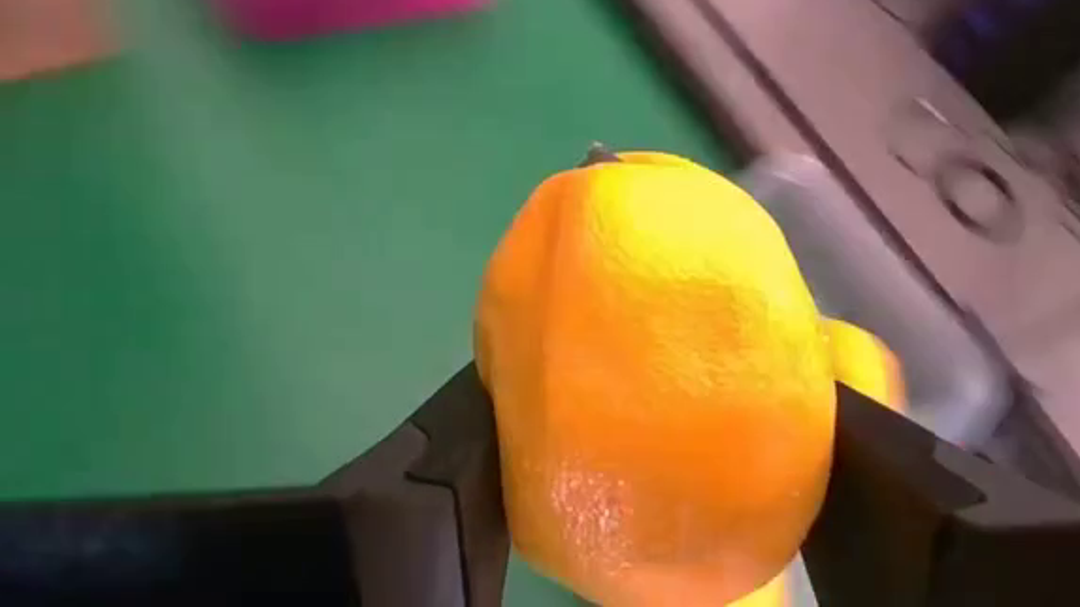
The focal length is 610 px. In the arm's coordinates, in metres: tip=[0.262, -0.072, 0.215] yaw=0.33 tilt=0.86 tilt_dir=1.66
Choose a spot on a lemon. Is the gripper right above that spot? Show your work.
Lemon: at (651, 372)
Going straight down, the gripper lands at: (665, 375)
Gap right in the image ~ -0.013 m
Gap up in the image ~ -0.010 m
Image right, in the arm's axes = (cos(yaw), sin(yaw)) = (cos(0.33), sin(0.33)) = (0.946, 0.324)
Image up, in the arm's axes = (-sin(yaw), cos(yaw)) = (-0.324, 0.946)
Move = gap right * image right + gap up * image up = -0.013 * (0.946, 0.324) + (-0.010) * (-0.324, 0.946) = (-0.009, -0.014) m
Target = tip + move = (0.262, -0.072) + (-0.009, -0.014) = (0.253, -0.086) m
Length of the move = sqrt((-0.009)**2 + (-0.014)**2) = 0.017 m
Lined up (within 0.02 m)? 0.017 < 0.02, so yes
